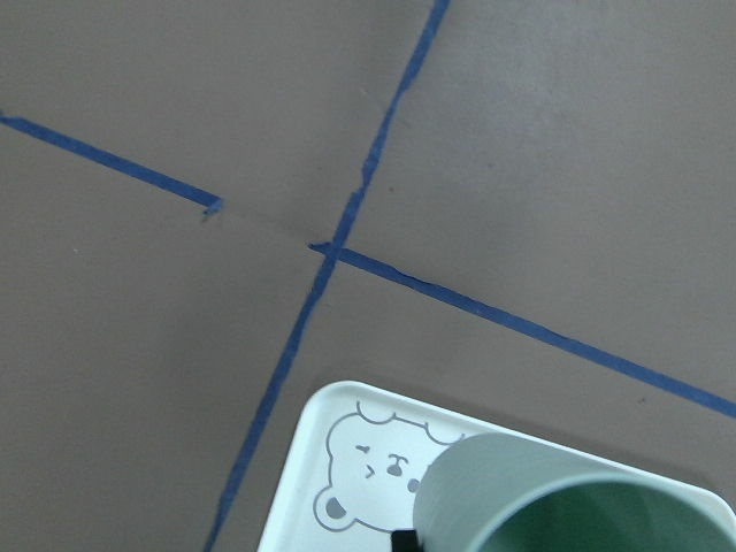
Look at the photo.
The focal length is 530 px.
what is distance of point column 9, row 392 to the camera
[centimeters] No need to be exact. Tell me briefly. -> Looking through the camera, point column 9, row 392 is about 37 centimeters away.
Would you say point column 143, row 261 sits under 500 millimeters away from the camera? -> yes
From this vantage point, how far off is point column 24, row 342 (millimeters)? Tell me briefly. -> The estimated depth of point column 24, row 342 from the camera is 375 millimeters.
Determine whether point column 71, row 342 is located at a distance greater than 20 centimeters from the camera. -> yes
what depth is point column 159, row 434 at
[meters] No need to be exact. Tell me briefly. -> In this image, the depth of point column 159, row 434 is roughly 0.37 meters.
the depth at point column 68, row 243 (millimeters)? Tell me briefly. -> The estimated depth of point column 68, row 243 from the camera is 380 millimeters.
